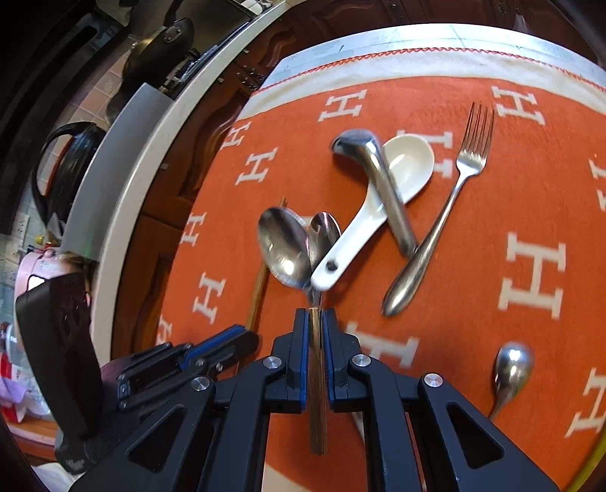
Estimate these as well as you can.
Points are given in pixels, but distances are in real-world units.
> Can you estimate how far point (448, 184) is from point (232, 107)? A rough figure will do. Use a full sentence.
Point (232, 107) and point (448, 184) are 49 cm apart.
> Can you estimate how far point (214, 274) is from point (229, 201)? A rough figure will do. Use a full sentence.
Point (229, 201) and point (214, 274) are 8 cm apart.
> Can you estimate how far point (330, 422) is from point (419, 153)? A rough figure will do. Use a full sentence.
Point (419, 153) and point (330, 422) are 18 cm apart.
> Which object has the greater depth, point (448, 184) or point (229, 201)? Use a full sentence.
Out of point (448, 184) and point (229, 201), the one further from the camera is point (229, 201).
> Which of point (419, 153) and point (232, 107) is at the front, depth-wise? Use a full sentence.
Depth-wise, of point (419, 153) and point (232, 107), the nearer is point (419, 153).
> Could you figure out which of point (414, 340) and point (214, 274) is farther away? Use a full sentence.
Seen from the camera, of point (414, 340) and point (214, 274) the further one is point (214, 274).
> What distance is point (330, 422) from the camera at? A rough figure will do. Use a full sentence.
Along the camera's viewing axis, point (330, 422) is 12 cm out.
